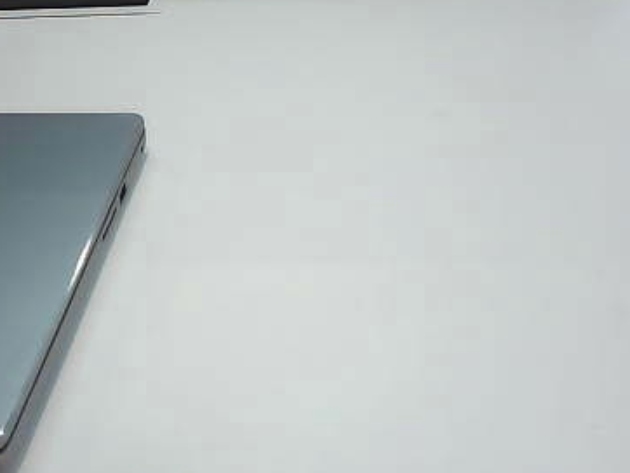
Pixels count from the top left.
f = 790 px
Which has more distance from the camera: pixel [622, 244] or pixel [399, 79]? Answer in a sentence. Answer: Pixel [399, 79] is deeper.
Camera distance of pixel [422, 141] (cm)? Tell me briefly. Answer: Roughly 44.1 cm.
Depth to pixel [413, 120], please. [cm] Tell me briefly. Answer: 46.0 cm, roughly.
